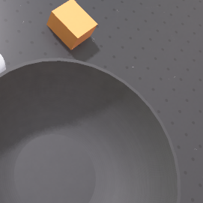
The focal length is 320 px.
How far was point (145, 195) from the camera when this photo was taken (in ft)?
0.947

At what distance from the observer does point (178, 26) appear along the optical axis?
0.438m

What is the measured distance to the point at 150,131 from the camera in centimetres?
30.1

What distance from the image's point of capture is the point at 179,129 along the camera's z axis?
0.369 meters

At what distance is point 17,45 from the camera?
1.090ft

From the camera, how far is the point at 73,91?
304mm

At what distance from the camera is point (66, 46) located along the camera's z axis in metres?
0.356

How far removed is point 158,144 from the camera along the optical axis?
29.6 cm

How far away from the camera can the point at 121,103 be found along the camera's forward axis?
0.307 meters
